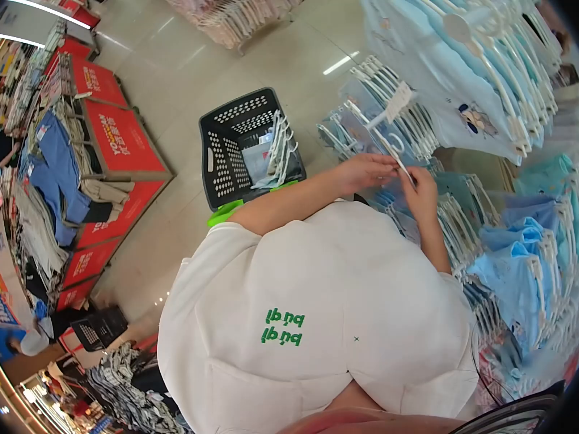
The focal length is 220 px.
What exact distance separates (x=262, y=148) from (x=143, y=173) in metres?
0.791

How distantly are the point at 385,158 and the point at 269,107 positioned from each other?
2.775ft

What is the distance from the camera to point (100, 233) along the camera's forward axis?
1204 millimetres

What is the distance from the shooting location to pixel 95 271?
1.616m

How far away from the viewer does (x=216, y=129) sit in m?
1.018

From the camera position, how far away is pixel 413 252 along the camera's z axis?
229 millimetres

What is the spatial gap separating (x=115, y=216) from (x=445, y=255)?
1386 mm

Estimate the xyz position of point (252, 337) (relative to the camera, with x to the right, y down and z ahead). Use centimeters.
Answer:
(-3.0, 10.3, 16.7)

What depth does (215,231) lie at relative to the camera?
0.337m

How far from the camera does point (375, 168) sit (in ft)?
1.254

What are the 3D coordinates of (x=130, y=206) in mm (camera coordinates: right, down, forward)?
(-1126, -65, 1289)

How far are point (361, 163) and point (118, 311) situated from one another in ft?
10.328

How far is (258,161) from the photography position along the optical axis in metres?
1.374

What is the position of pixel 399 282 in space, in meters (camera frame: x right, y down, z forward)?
(0.111, 0.066, 0.197)

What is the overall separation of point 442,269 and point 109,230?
1.863 metres

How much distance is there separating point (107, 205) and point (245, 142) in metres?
0.916

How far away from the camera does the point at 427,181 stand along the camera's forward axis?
0.366 metres

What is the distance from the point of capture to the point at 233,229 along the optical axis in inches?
13.25
